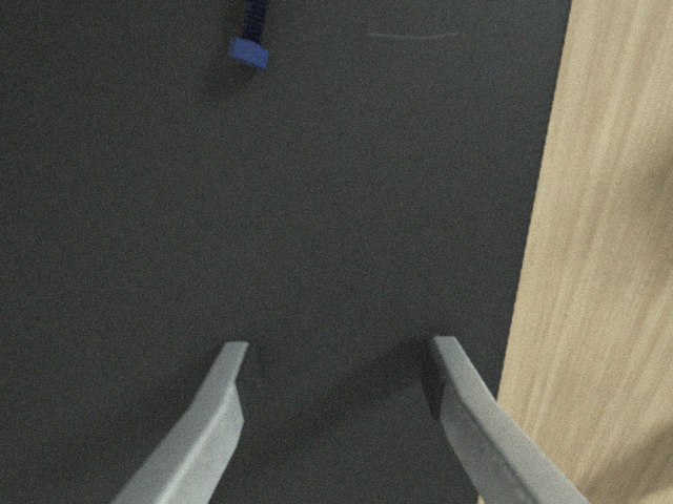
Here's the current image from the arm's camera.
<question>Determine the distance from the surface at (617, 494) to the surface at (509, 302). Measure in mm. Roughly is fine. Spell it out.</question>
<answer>one hundred seventy-one millimetres</answer>
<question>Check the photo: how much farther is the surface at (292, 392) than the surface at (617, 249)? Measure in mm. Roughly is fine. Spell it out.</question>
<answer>twenty-four millimetres</answer>
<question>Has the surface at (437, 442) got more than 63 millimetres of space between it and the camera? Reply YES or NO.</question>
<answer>YES</answer>
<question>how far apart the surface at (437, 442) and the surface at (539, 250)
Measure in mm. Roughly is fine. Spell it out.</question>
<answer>one hundred six millimetres</answer>
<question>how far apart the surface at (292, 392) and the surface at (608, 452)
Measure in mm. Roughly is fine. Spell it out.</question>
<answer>one hundred sixty-nine millimetres</answer>
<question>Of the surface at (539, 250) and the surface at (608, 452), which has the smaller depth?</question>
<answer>the surface at (539, 250)</answer>
